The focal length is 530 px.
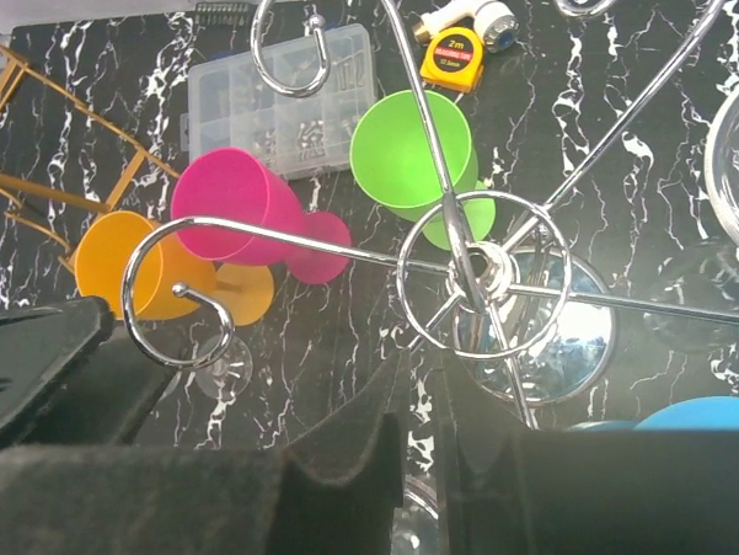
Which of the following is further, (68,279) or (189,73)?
(68,279)

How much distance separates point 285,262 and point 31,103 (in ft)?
1.423

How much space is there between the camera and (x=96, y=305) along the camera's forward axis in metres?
0.177

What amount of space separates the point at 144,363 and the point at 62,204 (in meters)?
0.559

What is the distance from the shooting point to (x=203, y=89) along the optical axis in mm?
587

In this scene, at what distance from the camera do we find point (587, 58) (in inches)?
19.19

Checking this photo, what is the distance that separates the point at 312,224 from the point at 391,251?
0.294 feet

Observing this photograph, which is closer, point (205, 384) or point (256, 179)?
point (256, 179)

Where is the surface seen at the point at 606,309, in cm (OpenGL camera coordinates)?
(20.2, -2.7, -43.5)

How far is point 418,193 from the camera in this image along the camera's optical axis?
0.429 metres

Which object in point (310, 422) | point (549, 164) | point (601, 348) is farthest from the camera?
point (310, 422)

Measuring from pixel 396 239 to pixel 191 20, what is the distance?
381 mm

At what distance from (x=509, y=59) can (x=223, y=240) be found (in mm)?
322

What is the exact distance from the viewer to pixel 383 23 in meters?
0.569

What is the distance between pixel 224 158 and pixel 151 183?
0.268 meters

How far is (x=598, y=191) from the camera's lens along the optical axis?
466mm

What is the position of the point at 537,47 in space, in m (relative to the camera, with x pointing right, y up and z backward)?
(0.164, 0.224, -0.506)

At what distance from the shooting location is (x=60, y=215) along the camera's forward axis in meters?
0.686

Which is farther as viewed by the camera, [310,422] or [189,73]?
[189,73]

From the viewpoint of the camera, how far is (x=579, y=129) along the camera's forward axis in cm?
48.1

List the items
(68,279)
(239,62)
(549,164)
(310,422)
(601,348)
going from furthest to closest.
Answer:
1. (68,279)
2. (239,62)
3. (310,422)
4. (549,164)
5. (601,348)

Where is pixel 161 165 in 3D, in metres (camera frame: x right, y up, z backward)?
(-0.222, 0.120, -0.603)

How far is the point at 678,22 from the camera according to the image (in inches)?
18.20
